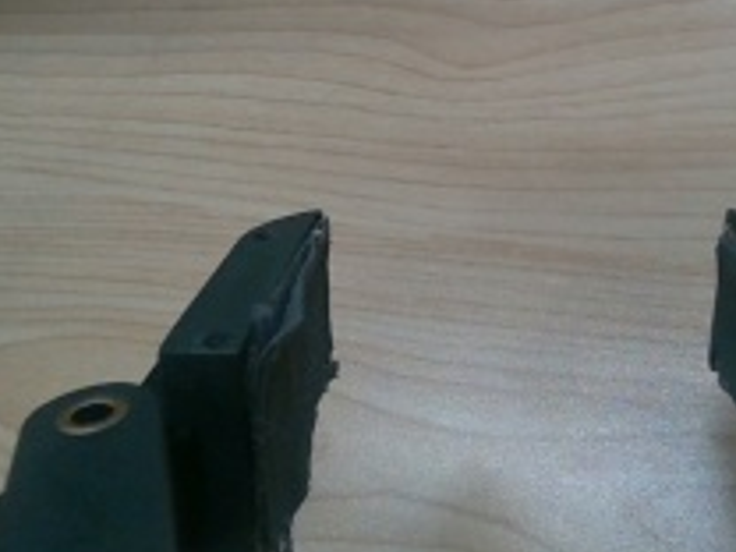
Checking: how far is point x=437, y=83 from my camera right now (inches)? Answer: About 7.1 inches.
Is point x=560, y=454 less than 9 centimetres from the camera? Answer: nope
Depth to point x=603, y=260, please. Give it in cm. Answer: Its depth is about 13.9 centimetres.
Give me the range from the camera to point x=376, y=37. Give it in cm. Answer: 19.8 centimetres, roughly.
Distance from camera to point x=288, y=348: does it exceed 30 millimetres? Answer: yep
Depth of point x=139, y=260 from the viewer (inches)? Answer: It's about 7.2 inches away.
